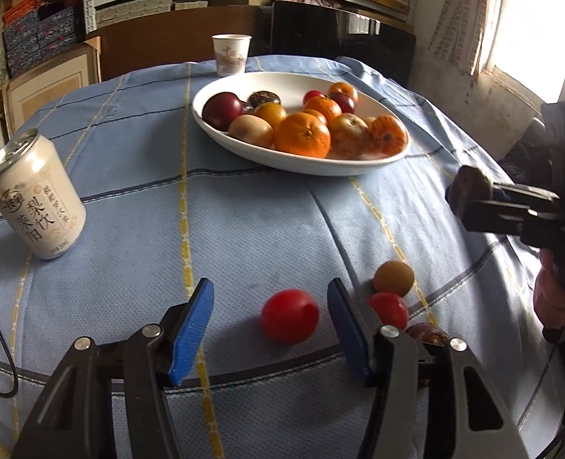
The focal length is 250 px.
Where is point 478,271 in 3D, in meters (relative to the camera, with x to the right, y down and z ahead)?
(0.191, 0.042, 0.179)

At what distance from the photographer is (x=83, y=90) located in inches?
13.74

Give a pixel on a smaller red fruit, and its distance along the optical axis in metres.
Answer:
(388,310), 0.123 metres

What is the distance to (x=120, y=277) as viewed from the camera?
0.138m

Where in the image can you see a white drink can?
(38, 203)

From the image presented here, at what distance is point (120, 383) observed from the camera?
0.097 meters

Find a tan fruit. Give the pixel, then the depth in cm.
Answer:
(393,277), 14.3 cm

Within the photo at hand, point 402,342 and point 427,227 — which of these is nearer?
point 402,342

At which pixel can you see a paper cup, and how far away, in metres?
(231, 54), 0.358 metres

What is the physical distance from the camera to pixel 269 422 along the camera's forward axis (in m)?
0.100

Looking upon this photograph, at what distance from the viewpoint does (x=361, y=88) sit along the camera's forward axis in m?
0.436

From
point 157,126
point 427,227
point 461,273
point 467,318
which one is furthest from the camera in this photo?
point 157,126

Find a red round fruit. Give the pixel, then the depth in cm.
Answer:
(290,316), 11.7 cm

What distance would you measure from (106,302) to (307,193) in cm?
17.7

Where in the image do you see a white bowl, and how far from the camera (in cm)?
(257,155), 18.5 cm

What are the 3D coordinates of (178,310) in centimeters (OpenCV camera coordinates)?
(-4.1, 3.3, 8.8)

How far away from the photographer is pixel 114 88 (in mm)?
352

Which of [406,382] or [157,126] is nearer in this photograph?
[406,382]

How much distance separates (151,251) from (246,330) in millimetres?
86

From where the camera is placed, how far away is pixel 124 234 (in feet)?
0.522

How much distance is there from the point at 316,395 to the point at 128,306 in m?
0.124

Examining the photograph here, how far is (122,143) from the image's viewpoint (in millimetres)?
231

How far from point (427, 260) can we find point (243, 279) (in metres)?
0.151
